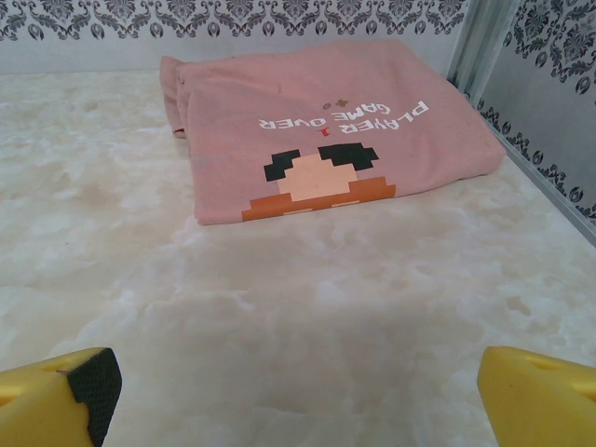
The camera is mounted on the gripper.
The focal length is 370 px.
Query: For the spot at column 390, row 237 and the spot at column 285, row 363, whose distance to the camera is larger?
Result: spot at column 390, row 237
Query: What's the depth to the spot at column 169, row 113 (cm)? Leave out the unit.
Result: 34.1
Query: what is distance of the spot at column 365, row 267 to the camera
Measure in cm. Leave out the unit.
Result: 22.5
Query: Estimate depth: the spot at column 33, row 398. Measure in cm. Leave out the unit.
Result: 6.6
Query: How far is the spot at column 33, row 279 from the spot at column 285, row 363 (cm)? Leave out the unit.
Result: 15.3
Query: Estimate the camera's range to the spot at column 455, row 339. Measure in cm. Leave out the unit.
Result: 19.4
